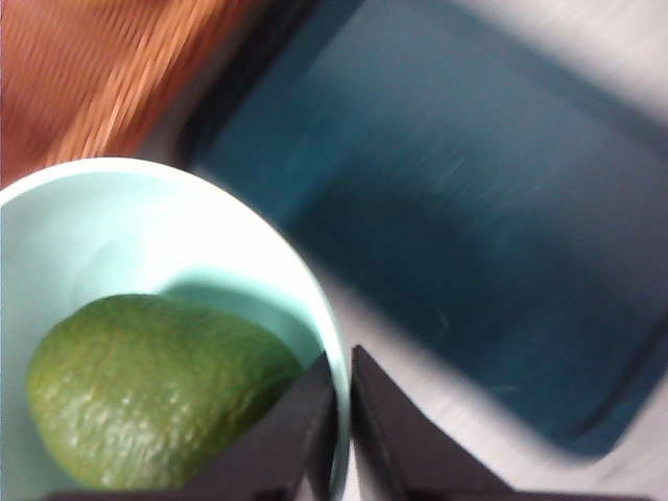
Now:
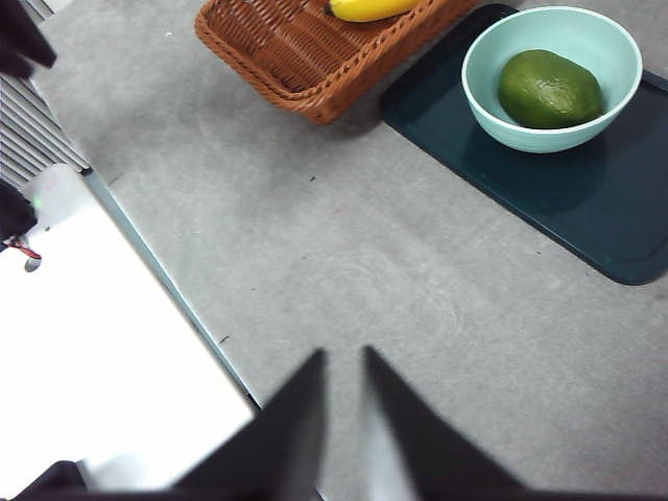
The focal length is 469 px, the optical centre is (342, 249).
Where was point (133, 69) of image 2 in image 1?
out of view
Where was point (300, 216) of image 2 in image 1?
hidden
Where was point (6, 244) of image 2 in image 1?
out of view
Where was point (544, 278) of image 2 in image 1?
hidden
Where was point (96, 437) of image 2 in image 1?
out of view
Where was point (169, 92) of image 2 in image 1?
out of view
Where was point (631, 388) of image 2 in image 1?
out of view
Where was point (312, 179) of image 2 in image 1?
hidden
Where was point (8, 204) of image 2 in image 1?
out of view
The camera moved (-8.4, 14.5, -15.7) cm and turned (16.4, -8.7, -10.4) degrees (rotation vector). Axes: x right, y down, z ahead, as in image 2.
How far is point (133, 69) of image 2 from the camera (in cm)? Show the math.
Match in image 1: out of view, so can't triangulate
Estimated depth ~ 55.2 cm
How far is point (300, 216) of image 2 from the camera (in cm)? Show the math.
Match in image 1: hidden, so can't triangulate
Estimated depth ~ 40.8 cm
